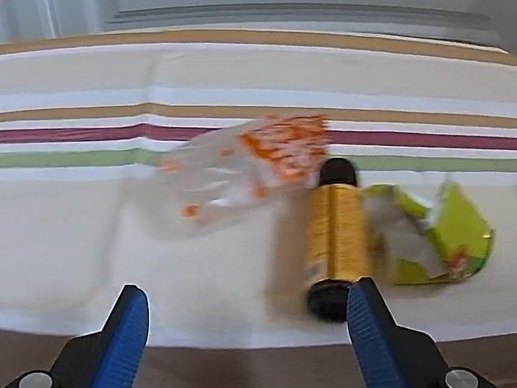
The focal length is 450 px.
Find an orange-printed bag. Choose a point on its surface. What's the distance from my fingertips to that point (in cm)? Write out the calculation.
Where the fingertips would meet: at (245, 299), depth ≈ 13.1 cm
Orange-printed bag: at (248, 170), depth ≈ 18.2 cm
Forward = object depth - fingertip depth = 18.2 - 13.1 = 5.1 cm
Right of the fingertips ≈ 0.1 cm
Down from the fingertips ≈ -4.0 cm
Straight-line distance = √(forward² + right² + down²) = √(5.1² + 0.1² + (-4.0)²) = 6.5 cm
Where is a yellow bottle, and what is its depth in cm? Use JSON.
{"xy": [335, 242], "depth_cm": 15.8}
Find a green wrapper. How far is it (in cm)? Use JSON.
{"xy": [436, 236], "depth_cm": 14.7}
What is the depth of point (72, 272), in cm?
17.0
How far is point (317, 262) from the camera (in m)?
0.155
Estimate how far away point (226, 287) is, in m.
0.168
